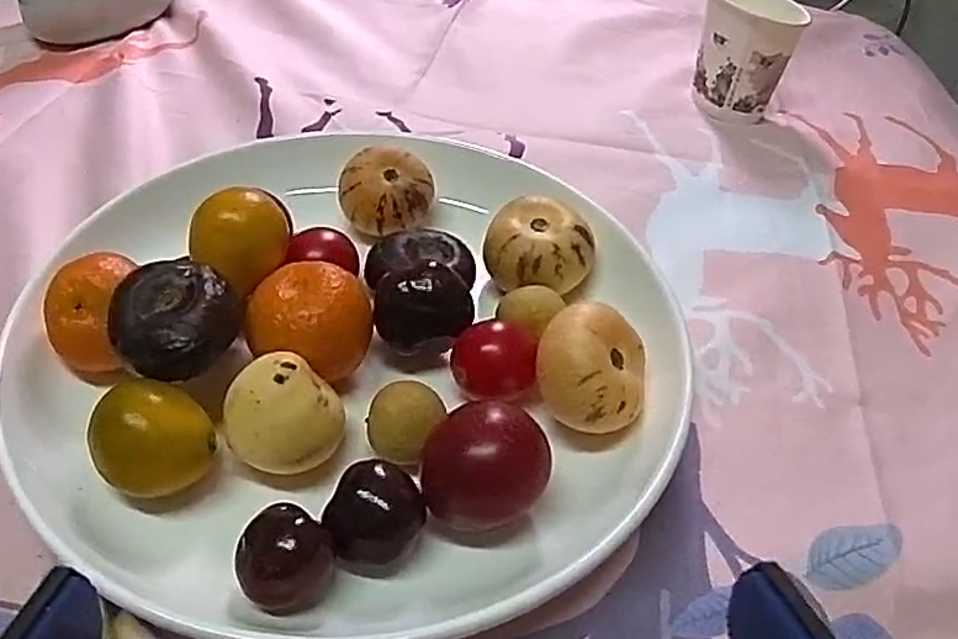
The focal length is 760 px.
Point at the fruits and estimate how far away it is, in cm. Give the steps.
Position in the image: (350, 349)
Endpoints: (251, 293), (371, 338)
Size in the image = sqrt((371 - 251)**2 + (338 - 293)**2) = 128 px
Physical size ~ 4.5 cm
Depth = focal length * physical size / size in the image = 760 * 4.5 / 128 = 26.7 cm
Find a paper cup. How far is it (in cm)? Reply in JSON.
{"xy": [751, 65], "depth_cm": 41.9}
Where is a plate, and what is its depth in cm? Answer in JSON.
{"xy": [36, 442], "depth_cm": 23.8}
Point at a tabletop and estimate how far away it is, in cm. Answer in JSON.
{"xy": [924, 491], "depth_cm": 24.6}
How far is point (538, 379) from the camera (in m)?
0.254
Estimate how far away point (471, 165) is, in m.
0.345
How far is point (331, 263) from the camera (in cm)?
27.0
